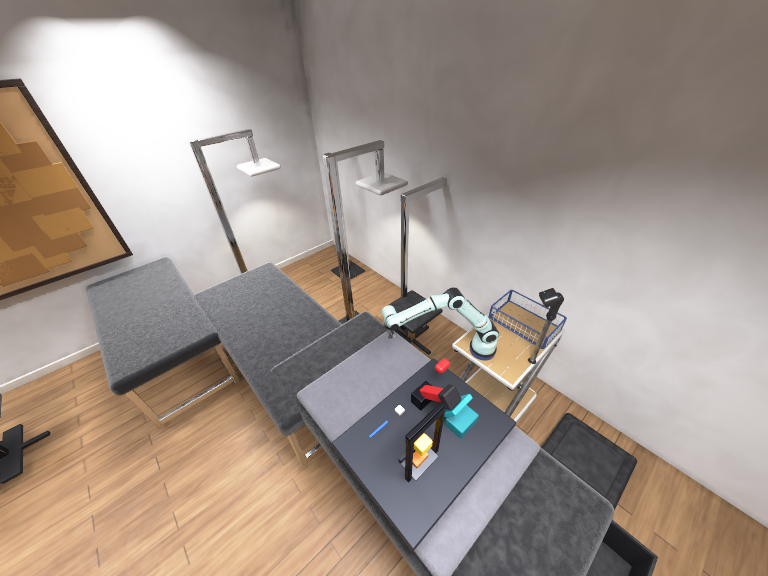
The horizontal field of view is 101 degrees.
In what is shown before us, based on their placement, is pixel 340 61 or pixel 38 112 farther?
pixel 340 61

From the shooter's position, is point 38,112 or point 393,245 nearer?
point 38,112

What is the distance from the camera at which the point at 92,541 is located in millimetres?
2172

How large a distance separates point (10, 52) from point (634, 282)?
183.29 inches

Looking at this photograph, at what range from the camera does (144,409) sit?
2.588 metres

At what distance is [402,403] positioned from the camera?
1.965m

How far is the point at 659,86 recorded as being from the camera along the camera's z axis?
157.8 cm

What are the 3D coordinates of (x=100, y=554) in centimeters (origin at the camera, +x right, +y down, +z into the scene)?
(-190.5, 179.1, 211.6)

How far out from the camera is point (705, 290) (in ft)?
5.908

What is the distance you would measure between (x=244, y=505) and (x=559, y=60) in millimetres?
3598

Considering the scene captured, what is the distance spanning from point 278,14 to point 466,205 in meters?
2.808

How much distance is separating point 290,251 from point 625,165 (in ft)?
13.098

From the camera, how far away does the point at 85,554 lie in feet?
6.950

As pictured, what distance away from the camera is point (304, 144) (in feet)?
13.344

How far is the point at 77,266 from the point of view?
3.022m

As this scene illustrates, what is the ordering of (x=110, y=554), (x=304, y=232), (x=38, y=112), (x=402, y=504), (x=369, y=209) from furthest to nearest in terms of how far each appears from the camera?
(x=304, y=232), (x=369, y=209), (x=38, y=112), (x=110, y=554), (x=402, y=504)

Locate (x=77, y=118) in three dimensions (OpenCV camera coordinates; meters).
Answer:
(-2.575, -1.424, 2.645)

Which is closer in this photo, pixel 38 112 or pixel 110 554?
pixel 110 554

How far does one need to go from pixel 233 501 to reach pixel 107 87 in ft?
11.579

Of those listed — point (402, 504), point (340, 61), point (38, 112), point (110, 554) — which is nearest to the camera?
point (402, 504)

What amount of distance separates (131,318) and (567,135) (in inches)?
146.32

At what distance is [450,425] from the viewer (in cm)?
179.2

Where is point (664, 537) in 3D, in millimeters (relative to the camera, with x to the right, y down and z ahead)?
(1865, 1659, 2094)
